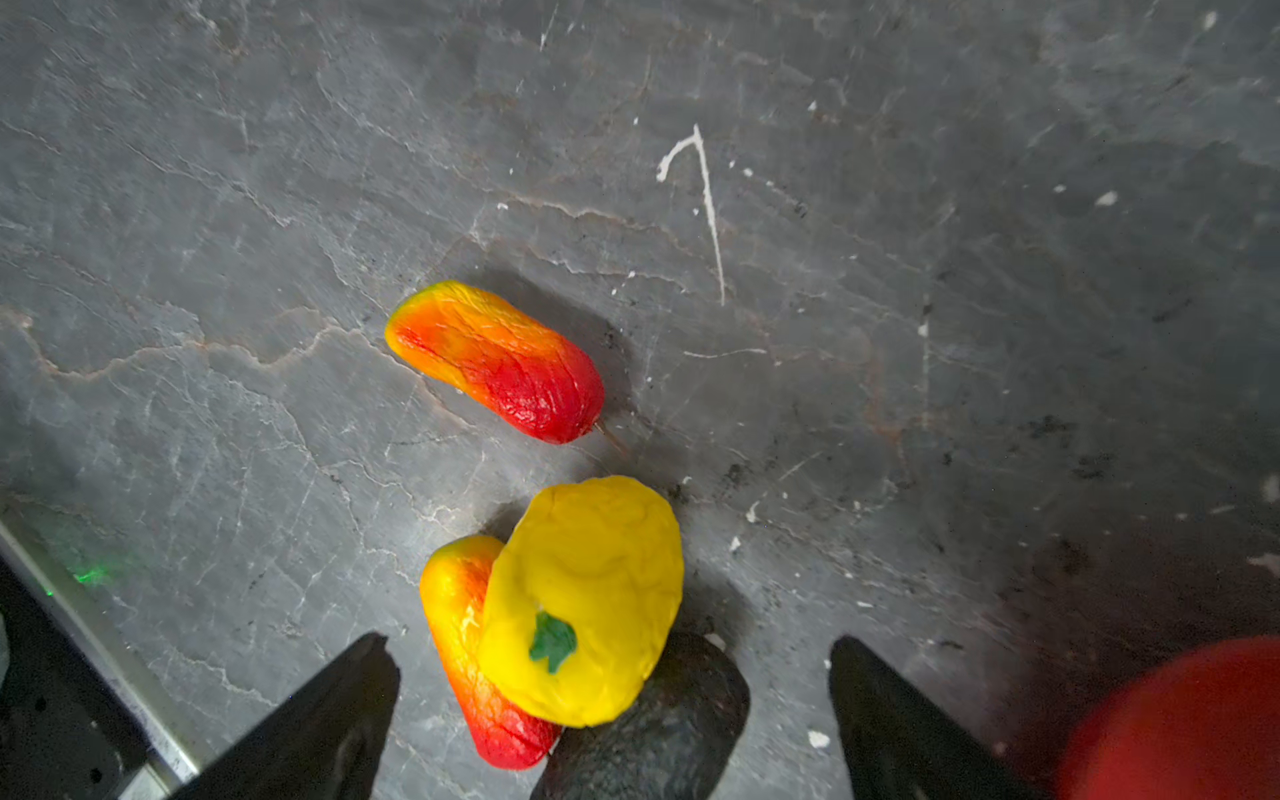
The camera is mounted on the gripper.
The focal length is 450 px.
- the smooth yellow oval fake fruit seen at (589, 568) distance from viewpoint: 14.0 cm
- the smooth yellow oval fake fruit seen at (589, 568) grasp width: 6.1 cm
